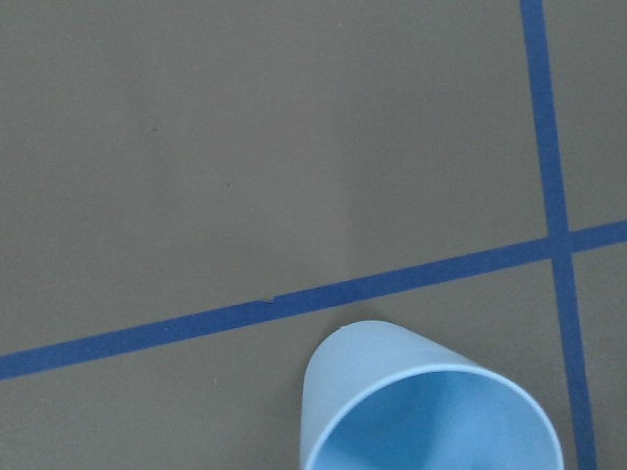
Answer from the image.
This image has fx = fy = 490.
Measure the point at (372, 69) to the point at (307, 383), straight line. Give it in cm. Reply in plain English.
The distance of the point at (372, 69) from the point at (307, 383) is about 13 centimetres.

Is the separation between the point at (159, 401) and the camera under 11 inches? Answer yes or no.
yes

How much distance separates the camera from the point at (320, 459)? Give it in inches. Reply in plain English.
The camera is separated from the point at (320, 459) by 8 inches.

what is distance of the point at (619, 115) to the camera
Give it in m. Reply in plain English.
The depth of the point at (619, 115) is 0.22 metres.

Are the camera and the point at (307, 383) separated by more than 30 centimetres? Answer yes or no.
no

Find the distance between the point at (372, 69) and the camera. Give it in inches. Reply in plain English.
The z-distance from the camera to the point at (372, 69) is 8 inches.

